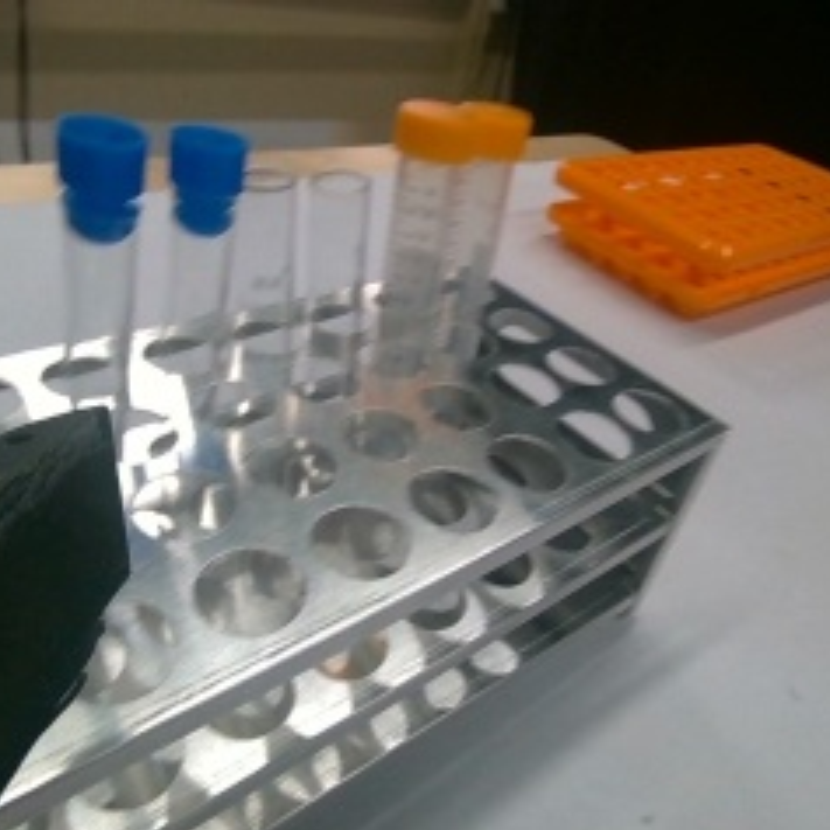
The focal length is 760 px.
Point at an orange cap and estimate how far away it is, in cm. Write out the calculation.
Location: (436, 131)
Edge pixels: (398, 124), (474, 139)
Apparent span = sqrt((474 - 398)^2 + (139 - 124)^2) = 77 px
Physical span ≈ 1.9 cm
Depth = focal length * physical span / apparent span = 760 * 1.9 / 77 = 18.8 cm
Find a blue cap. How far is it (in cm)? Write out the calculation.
Location: (99, 141)
Edge pixels: (101, 117), (101, 239)
Apparent span = 239 - 117 = 122 px
Physical span ≈ 2.1 cm
Depth = focal length * physical span / apparent span = 760 * 2.1 / 122 = 13.1 cm
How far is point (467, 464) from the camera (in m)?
0.17
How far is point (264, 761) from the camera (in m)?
0.14
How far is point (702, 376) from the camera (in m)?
0.38
